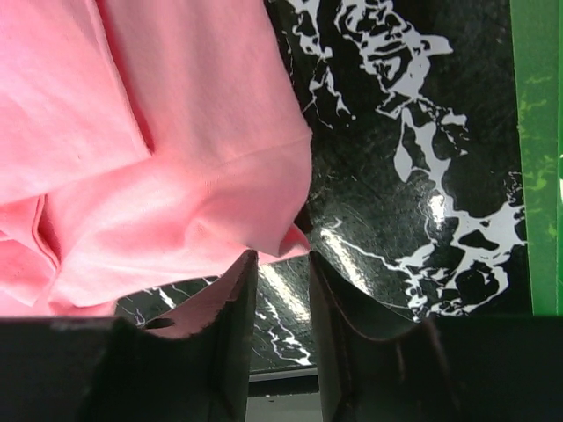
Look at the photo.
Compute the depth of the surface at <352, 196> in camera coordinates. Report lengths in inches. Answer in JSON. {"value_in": 5.7}
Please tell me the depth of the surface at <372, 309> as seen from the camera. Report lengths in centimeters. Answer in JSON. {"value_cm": 8.4}
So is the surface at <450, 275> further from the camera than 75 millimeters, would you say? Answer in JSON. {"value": true}
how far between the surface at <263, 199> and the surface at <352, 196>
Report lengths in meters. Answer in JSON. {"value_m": 0.038}
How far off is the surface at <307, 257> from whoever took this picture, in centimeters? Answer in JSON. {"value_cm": 17.3}
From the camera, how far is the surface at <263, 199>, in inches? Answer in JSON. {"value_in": 5.3}
